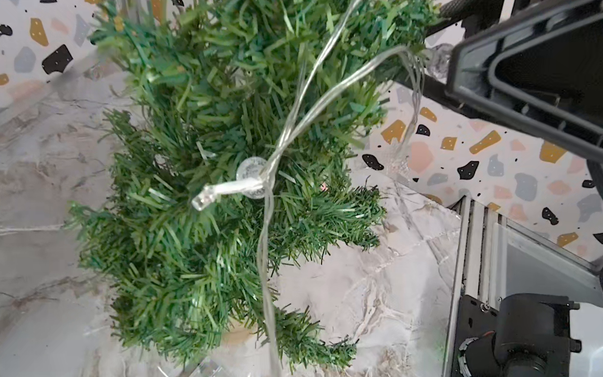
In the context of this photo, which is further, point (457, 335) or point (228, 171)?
point (457, 335)

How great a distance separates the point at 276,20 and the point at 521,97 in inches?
3.69

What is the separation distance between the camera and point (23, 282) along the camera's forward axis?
0.36 metres

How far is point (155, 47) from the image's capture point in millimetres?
139

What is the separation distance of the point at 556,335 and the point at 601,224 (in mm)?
364

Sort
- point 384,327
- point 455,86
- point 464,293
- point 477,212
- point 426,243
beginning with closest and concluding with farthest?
1. point 455,86
2. point 384,327
3. point 464,293
4. point 426,243
5. point 477,212

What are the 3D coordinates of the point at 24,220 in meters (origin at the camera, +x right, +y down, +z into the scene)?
(-0.346, 0.039, 0.405)

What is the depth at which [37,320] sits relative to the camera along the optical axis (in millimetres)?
342

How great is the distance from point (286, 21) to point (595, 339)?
403 millimetres

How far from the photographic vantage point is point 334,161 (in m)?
0.16

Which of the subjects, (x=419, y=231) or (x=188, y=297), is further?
(x=419, y=231)

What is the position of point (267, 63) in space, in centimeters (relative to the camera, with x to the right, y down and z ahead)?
(-1.4, -4.5, 13.9)

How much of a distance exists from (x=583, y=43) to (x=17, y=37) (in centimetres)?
65.2

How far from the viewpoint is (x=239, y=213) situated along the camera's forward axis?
0.548ft

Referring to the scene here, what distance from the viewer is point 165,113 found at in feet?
0.50

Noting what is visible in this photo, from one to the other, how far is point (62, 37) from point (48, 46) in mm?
29

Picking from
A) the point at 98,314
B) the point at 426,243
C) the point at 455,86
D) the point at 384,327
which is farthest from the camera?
the point at 426,243

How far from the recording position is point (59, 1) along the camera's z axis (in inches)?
21.40

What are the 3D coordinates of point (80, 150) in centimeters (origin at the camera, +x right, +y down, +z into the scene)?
(-32.4, -4.9, 48.9)

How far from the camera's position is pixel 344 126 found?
0.503 feet

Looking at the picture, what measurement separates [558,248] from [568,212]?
80 mm

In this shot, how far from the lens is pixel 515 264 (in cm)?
59.2

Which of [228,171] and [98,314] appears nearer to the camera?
[228,171]
